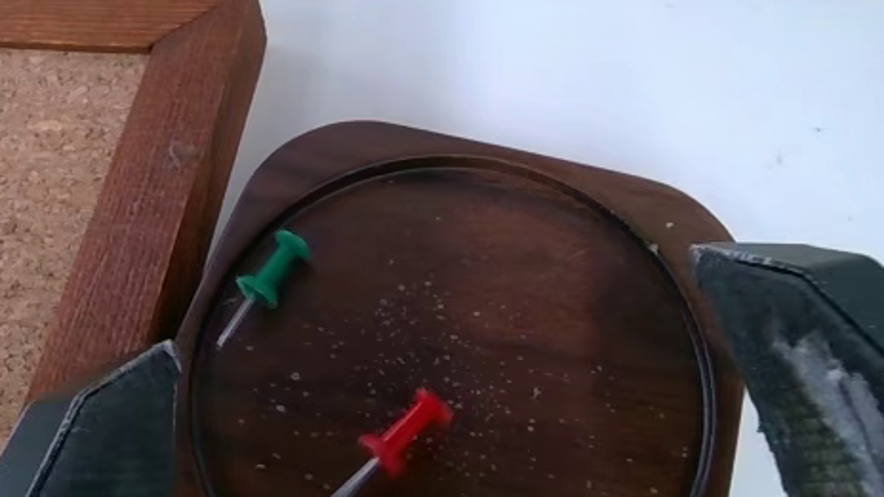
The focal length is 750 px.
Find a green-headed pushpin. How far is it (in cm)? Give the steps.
Location: (261, 286)
Edges: (219, 335), (301, 240)
Size in the image = sqrt((301 - 219)**2 + (335 - 240)**2) = 125 px
Real size ~ 2.4 cm
Depth = focal length * real size / size in the image = 750 * 2.4 / 125 = 14.4 cm
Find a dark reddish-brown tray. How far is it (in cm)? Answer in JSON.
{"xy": [517, 282], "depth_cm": 15.0}
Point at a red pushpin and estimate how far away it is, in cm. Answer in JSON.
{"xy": [389, 448], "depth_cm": 13.2}
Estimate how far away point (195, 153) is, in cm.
15.5
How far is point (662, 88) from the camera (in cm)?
17.5
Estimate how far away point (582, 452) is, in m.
0.135
